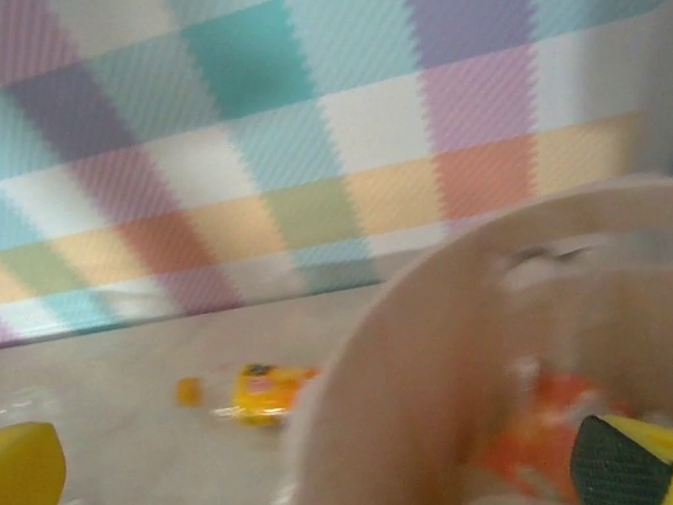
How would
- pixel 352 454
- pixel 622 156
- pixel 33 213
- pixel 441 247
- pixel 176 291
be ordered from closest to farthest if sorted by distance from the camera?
pixel 352 454 < pixel 441 247 < pixel 622 156 < pixel 33 213 < pixel 176 291

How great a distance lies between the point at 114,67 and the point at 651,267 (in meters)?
0.41

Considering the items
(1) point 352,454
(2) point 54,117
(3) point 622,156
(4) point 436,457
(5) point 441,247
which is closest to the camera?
(1) point 352,454

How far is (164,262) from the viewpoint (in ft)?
1.95

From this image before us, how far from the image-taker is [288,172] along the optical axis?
498 millimetres

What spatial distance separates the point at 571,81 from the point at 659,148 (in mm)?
121

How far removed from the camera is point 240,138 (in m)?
0.47

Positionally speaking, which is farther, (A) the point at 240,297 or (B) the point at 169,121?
(A) the point at 240,297

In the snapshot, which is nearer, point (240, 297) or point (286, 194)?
point (286, 194)

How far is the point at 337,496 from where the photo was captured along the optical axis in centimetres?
19.4

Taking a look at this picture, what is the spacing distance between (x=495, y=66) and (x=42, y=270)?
549 mm

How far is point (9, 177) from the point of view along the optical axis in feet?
1.65

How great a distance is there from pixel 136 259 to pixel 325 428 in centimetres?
46.2

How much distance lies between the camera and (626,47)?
410 millimetres

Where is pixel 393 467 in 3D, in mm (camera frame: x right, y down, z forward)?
(26, 100, 240)

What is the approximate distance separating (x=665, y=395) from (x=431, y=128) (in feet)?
0.89

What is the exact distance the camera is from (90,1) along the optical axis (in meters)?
0.38

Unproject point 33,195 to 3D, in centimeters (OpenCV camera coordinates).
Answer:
(-31.7, -6.0, 51.9)

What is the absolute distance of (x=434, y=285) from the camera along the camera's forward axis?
0.777ft

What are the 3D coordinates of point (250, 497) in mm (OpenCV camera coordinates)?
(-82, 234, 483)

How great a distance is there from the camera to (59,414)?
0.61m

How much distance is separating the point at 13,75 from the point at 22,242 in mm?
225
